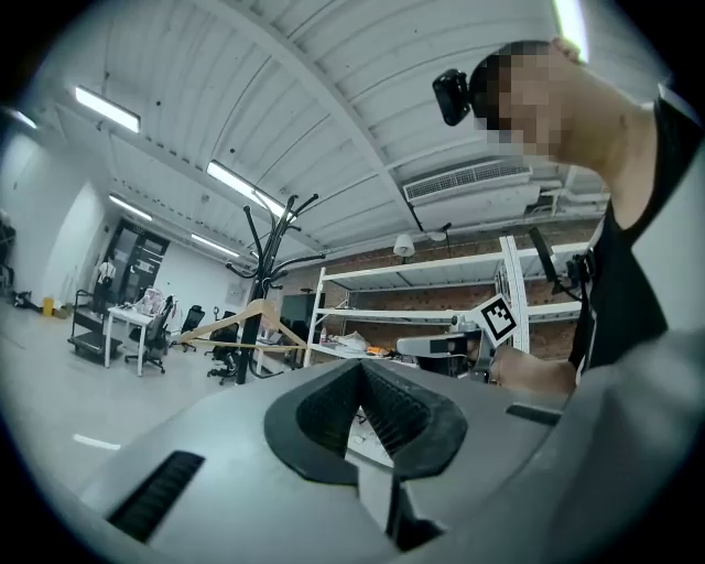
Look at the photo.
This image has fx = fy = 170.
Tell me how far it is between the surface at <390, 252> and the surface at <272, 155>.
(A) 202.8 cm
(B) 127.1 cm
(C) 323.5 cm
A
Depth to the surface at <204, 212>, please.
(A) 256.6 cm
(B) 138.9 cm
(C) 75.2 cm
A
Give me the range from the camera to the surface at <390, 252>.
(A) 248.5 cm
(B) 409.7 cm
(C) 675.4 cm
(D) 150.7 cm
A
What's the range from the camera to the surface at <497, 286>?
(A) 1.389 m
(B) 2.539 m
A
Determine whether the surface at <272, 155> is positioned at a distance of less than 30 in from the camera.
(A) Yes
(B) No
B
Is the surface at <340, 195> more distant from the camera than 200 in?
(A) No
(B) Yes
A
